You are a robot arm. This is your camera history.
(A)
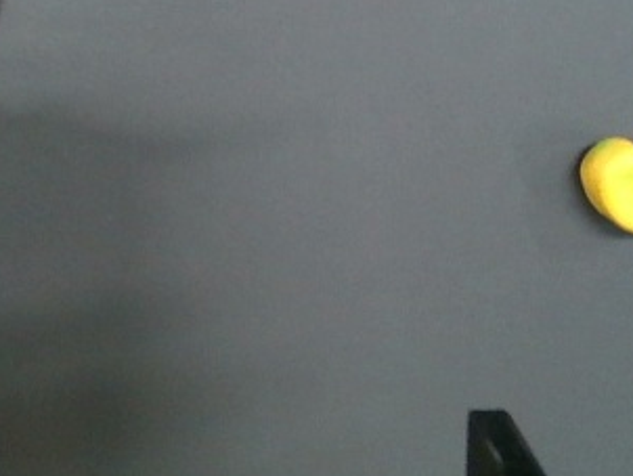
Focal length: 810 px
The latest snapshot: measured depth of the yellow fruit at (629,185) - 62.4 cm
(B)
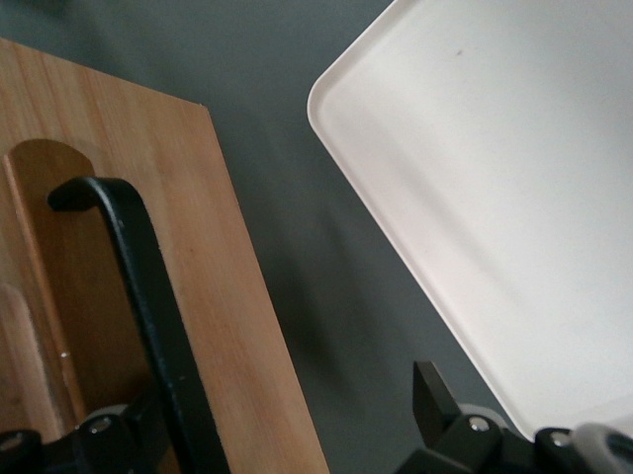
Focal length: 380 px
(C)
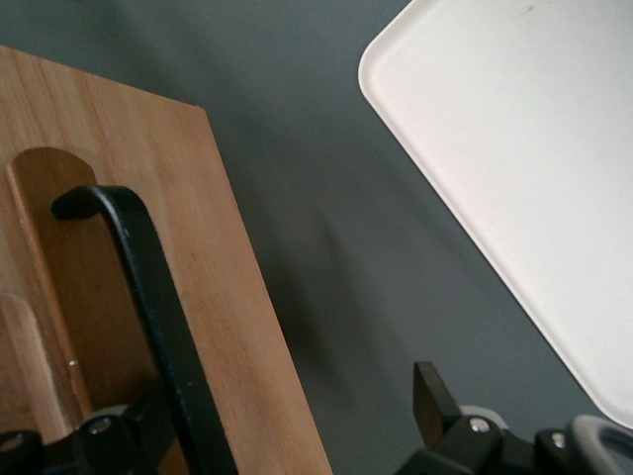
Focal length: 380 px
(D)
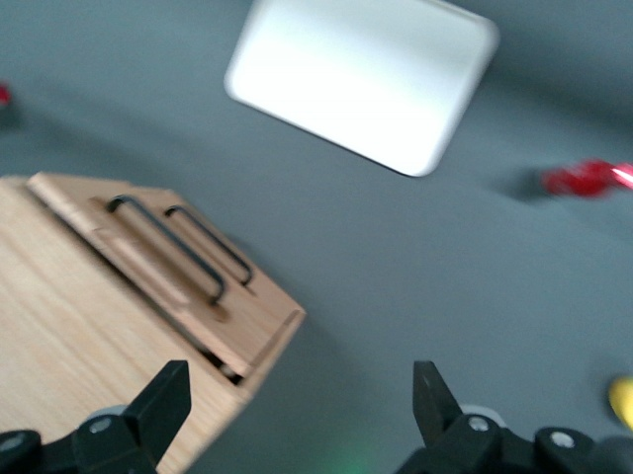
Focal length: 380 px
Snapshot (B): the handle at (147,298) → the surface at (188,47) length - 42.2 cm
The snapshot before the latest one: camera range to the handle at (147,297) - 10.7 cm
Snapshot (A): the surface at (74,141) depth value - 61.7 cm
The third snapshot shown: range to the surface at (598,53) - 28.0 cm
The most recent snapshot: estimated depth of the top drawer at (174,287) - 37.3 cm
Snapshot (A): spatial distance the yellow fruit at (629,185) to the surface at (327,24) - 26.0 cm
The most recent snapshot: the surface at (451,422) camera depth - 10.2 cm
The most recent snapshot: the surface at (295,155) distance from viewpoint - 67.0 cm
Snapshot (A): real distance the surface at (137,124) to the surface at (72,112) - 5.1 cm
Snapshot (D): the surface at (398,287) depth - 66.9 cm
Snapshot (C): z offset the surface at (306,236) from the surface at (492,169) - 8.2 cm
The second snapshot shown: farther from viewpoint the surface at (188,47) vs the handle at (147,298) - the surface at (188,47)
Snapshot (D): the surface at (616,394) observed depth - 62.3 cm
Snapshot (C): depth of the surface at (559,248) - 30.3 cm
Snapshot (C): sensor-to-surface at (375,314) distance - 37.6 cm
